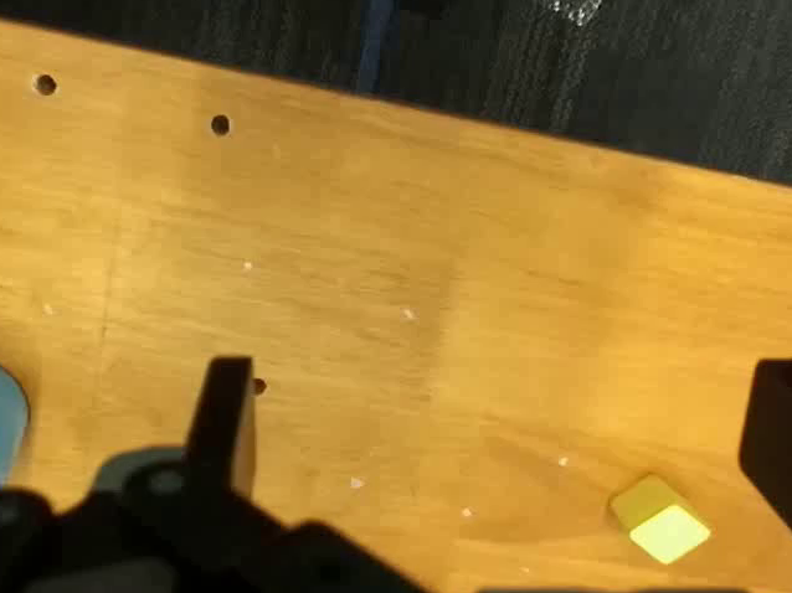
**Question:** To lose sight of the yellow block seen at x=663, y=524 as quickly as possible by panning, which way should the camera go, left or right?
(A) right
(B) left
**Answer:** (B)

**Question:** Which side of centre, right or left, is the only one the yellow block seen at x=663, y=524 is present in?
(A) left
(B) right
**Answer:** (B)

